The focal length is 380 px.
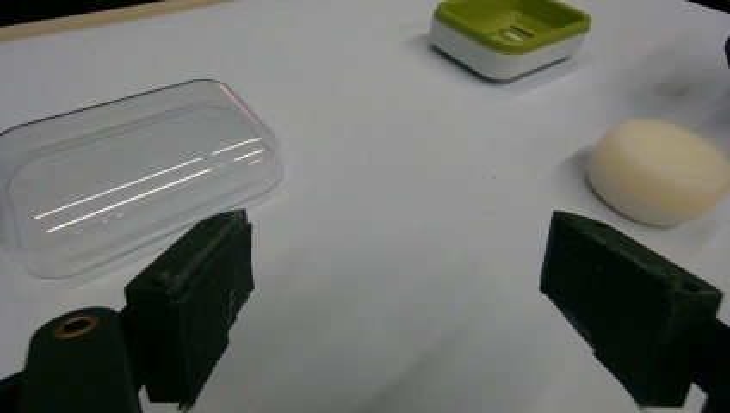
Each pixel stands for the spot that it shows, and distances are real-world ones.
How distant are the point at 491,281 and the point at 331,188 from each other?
102mm

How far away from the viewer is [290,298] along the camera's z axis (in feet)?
0.567

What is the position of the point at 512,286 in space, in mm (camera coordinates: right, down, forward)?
(73, 40, 186)

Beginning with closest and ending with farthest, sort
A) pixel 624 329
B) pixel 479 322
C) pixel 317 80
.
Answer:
pixel 624 329 → pixel 479 322 → pixel 317 80

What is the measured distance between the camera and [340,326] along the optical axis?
16.6cm

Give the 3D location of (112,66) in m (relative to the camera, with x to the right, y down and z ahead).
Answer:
(-0.193, -0.108, 0.284)

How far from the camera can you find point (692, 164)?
201 millimetres

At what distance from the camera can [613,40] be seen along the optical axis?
39.2 centimetres

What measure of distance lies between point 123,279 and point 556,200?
9.41 inches

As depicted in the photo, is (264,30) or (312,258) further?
(264,30)

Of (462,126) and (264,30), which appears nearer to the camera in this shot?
(462,126)

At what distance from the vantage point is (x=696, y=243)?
0.215m

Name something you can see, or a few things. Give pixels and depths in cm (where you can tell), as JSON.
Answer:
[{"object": "dish", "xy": [510, 35]}, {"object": "soap", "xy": [658, 171], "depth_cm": 19.9}, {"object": "lid", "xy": [128, 184], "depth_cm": 20.7}]

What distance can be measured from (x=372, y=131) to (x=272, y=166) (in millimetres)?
74

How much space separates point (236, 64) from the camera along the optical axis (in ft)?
0.983

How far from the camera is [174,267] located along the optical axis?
0.068 meters

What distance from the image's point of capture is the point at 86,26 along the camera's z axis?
31.8cm

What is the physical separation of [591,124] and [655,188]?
0.104 metres
